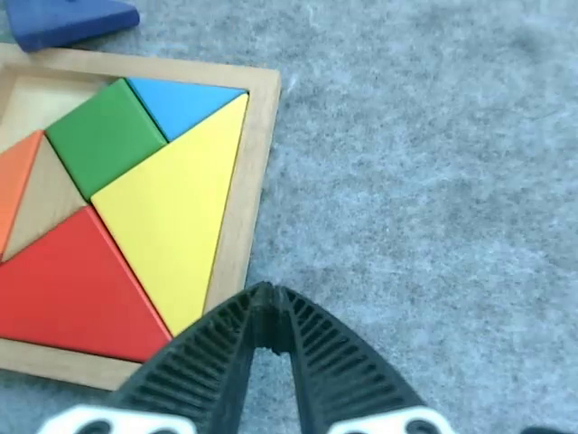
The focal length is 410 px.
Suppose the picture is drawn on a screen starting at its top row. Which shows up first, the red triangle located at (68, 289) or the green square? the green square
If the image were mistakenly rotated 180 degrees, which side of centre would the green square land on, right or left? right
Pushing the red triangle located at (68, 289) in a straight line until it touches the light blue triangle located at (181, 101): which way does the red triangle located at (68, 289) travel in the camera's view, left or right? right
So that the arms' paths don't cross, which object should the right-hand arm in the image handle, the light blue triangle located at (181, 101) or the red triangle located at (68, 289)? the light blue triangle
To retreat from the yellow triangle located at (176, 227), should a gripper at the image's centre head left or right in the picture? right
